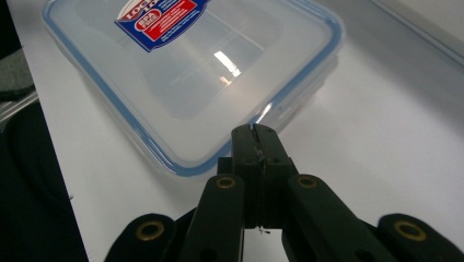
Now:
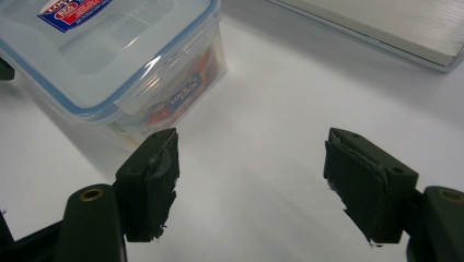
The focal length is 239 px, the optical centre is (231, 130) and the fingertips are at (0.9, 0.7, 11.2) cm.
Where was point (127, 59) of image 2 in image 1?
[228, 102]
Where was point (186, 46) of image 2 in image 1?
[302, 94]
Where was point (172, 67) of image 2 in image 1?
[282, 117]
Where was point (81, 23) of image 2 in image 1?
[168, 41]
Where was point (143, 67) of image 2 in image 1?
[252, 116]
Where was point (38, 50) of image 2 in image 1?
[119, 70]
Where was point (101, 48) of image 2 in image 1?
[194, 83]
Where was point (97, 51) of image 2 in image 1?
[191, 87]
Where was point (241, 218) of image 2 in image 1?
out of view
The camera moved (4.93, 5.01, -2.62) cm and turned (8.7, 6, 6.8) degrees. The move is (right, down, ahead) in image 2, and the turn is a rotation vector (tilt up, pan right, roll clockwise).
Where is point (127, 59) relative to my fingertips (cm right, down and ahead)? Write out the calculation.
Match in image 1: (228, 102)
Lens distortion: small
Corrected for the turn = (228, 102) rotated by (-8.7, -6, -6.8) degrees = (202, 140)
Shift in y = 140 - 59 = 81 px
Pixels from centre = 140 - 130 = 10 px
Depth = (focal length * move down - pixels from centre * move ahead) / shift = (239 * 5.01 - 10 * (-2.62)) / 81 = (1197.39 - (-26.2)) / 81 = 1223.59 / 81 = 15.1 cm
Right of the camera = (x - centre x) * depth / focal length = (127 - 231) * 15.1 / 239 = -6.6 cm
Down from the camera = (y - centre y) * depth / focal length = (59 - 130) * 15.1 / 239 = -4.5 cm
From the fingertips = (right, down, depth) - fingertips = (-6.6, -4.5, 15.1) - (0.9, 0.7, 11.2) = (-7.5, -5.2, 3.9) cm
Between the fingers? no
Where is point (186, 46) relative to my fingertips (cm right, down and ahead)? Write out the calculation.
Match in image 1: (302, 94)
Lens distortion: small
Corrected for the turn = (302, 94) rotated by (-8.7, -6, -6.8) degrees = (272, 125)
Shift in x = 272 - 186 = 86 px
Pixels from centre = 272 - 231 = 41 px
Depth = (focal length * move right - pixels from centre * move ahead) / shift = (239 * 4.93 - 41 * (-2.62)) / 86 = (1178.27 - (-107.42)) / 86 = 1285.69 / 86 = 14.9 cm
Right of the camera = (x - centre x) * depth / focal length = (186 - 231) * 14.9 / 239 = -2.8 cm
Down from the camera = (y - centre y) * depth / focal length = (46 - 130) * 14.9 / 239 = -5.2 cm
From the fingertips = (right, down, depth) - fingertips = (-2.8, -5.2, 14.9) - (0.9, 0.7, 11.2) = (-3.7, -5.9, 3.7) cm
Between the fingers? no
